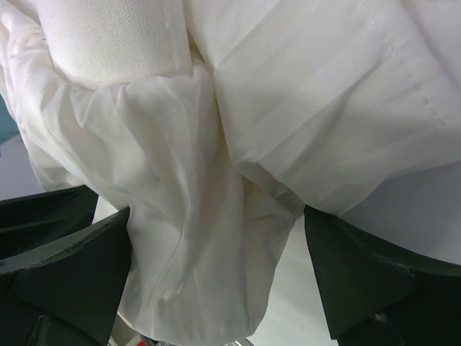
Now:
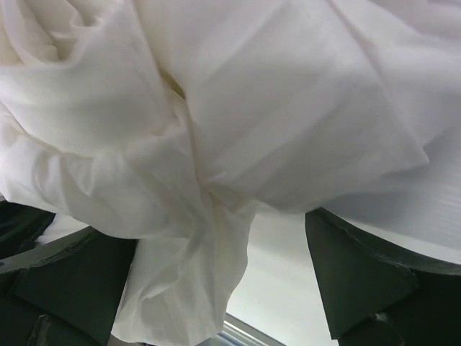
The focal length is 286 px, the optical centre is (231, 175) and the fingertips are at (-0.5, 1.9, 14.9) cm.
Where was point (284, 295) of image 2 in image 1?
[302, 338]
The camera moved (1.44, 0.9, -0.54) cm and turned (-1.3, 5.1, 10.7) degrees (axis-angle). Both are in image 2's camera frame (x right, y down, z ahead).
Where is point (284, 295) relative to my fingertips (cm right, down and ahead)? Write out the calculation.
Match in image 1: (302, 338)
Lens distortion: small, but there's too little parallax to triangulate reliably
Depth ~ 24.1 cm
Right of the camera ~ 4.4 cm
Down from the camera ~ 10.3 cm
From the fingertips = (right, down, depth) - fingertips = (4.4, 10.3, 24.1) - (-0.5, 1.9, 14.9) = (4.9, 8.4, 9.2) cm
Between the fingers? no
